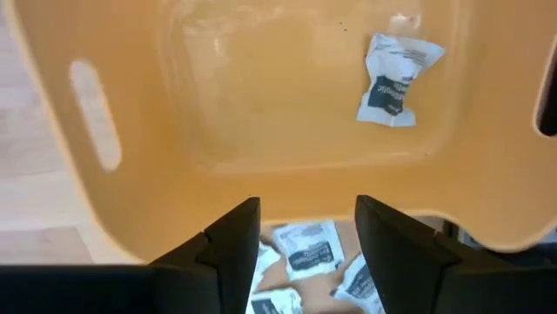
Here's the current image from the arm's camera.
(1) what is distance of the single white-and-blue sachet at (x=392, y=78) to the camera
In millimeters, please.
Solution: Approximately 166 mm.
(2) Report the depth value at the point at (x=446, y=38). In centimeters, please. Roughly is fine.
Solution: Approximately 16 cm.
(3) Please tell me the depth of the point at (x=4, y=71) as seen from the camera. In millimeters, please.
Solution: Approximately 172 mm.
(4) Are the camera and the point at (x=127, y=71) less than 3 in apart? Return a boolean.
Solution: False
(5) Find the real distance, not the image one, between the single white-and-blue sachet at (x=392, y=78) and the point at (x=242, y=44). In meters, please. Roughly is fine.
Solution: Approximately 0.09 m.
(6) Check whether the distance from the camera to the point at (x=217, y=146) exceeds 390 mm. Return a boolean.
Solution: False
